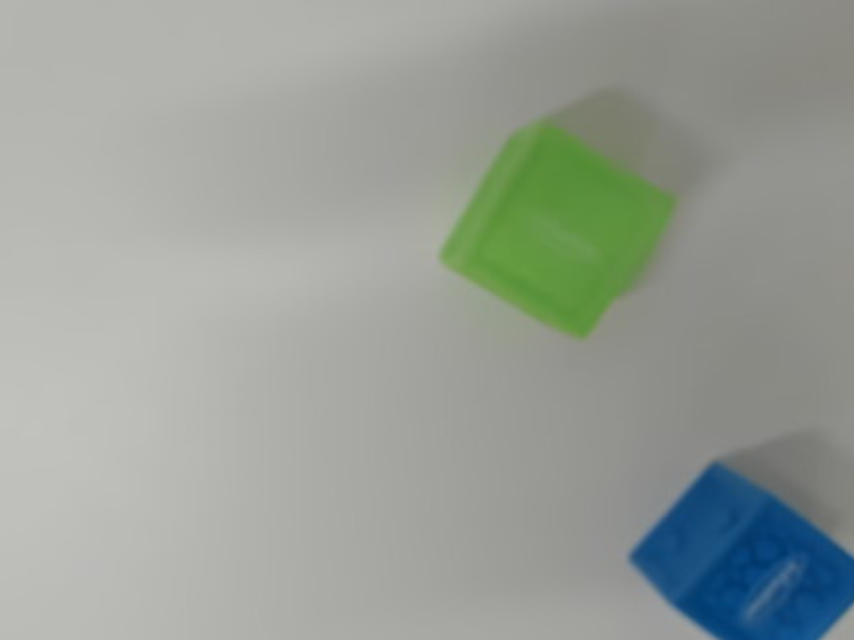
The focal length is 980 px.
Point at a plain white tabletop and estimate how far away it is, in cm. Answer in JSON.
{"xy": [98, 411], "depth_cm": 40.9}
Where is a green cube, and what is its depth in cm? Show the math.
Pixel: (559, 230)
Edge pixels: (482, 182), (638, 276)
Apparent span = √((638 − 482)² + (276 − 182)²) = 182 px
Actual span ≈ 6.8 cm
Depth = focal length × actual span ÷ apparent span = 980 × 6.8 ÷ 182 = 36.6 cm
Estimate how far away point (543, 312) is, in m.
0.347
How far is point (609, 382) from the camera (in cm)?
40.0
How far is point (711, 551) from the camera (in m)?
0.371
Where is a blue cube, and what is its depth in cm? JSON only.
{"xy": [753, 568], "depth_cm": 36.6}
